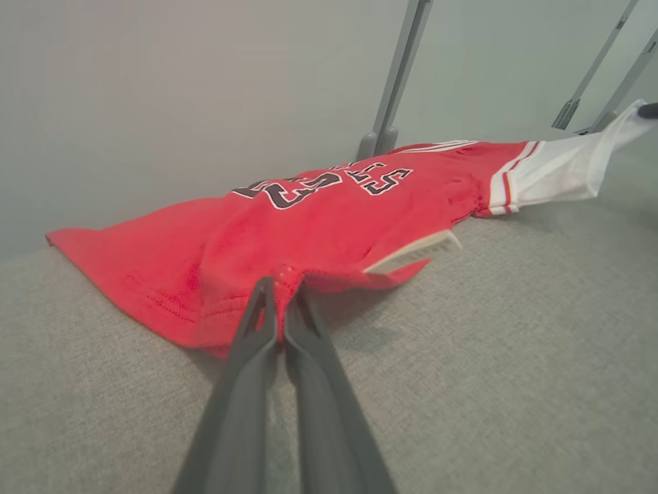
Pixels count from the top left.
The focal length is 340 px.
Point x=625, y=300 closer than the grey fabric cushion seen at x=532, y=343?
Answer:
no
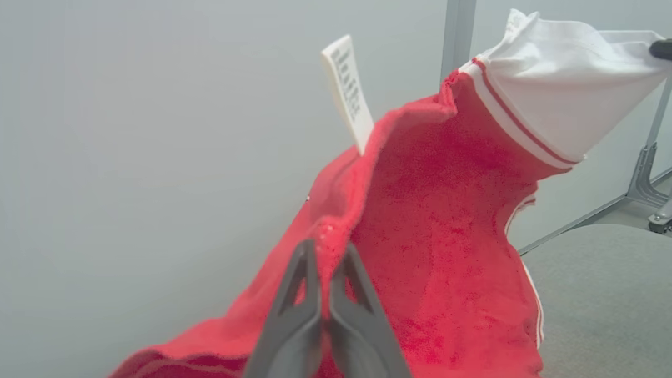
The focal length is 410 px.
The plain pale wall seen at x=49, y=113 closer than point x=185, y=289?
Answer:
yes
